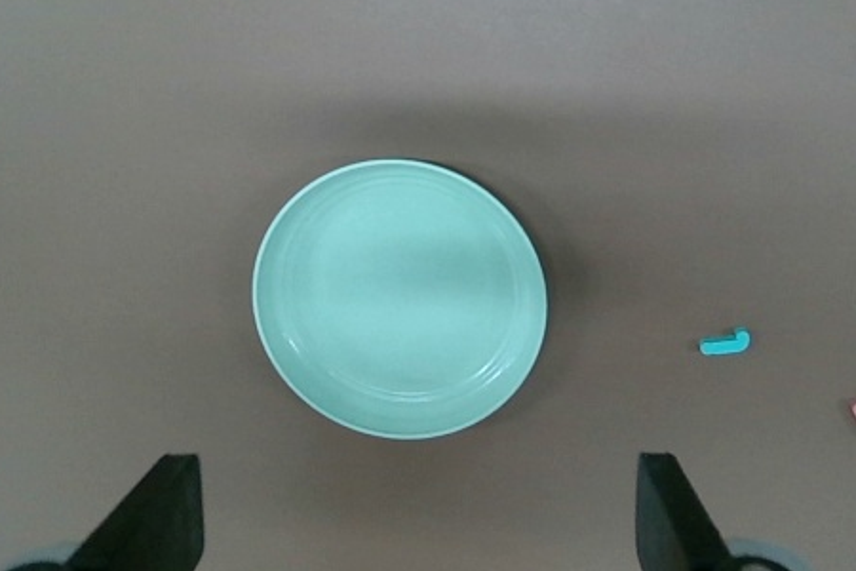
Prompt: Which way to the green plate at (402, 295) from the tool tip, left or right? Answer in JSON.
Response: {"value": "left"}

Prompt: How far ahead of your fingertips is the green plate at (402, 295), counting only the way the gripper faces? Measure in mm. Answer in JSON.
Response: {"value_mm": 347}

